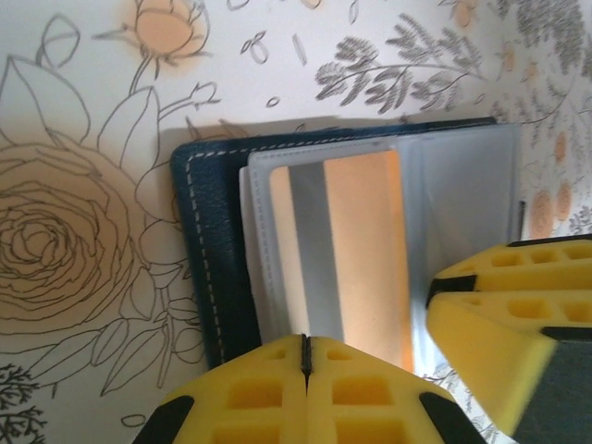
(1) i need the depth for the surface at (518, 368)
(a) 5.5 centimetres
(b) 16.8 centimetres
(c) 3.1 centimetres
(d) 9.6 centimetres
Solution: (d) 9.6 centimetres
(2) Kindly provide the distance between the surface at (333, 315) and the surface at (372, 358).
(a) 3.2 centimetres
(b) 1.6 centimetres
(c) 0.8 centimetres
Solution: (a) 3.2 centimetres
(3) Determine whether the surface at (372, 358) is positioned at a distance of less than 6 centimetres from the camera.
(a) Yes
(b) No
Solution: (b) No
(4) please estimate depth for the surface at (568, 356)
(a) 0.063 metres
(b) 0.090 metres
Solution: (b) 0.090 metres
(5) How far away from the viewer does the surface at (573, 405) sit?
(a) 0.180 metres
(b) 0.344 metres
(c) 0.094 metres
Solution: (c) 0.094 metres
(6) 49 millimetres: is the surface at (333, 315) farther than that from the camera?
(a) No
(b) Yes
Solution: (b) Yes
